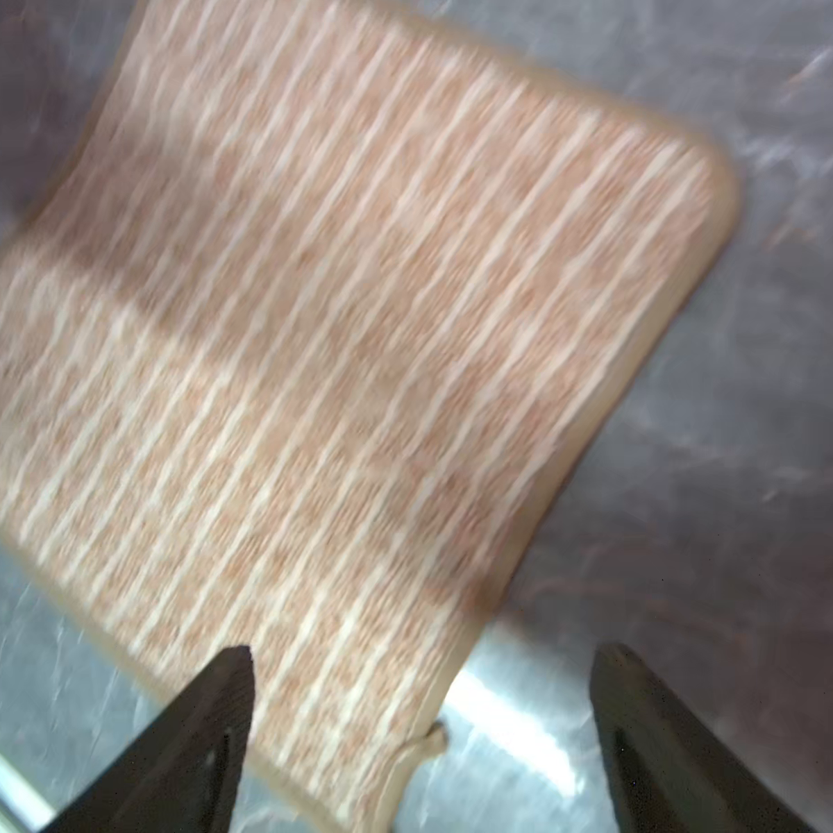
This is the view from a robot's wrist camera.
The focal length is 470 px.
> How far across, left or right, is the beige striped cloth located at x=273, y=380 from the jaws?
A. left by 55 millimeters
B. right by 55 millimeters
A
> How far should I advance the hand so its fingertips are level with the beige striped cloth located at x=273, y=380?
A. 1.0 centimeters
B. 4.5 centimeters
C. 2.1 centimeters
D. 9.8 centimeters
D
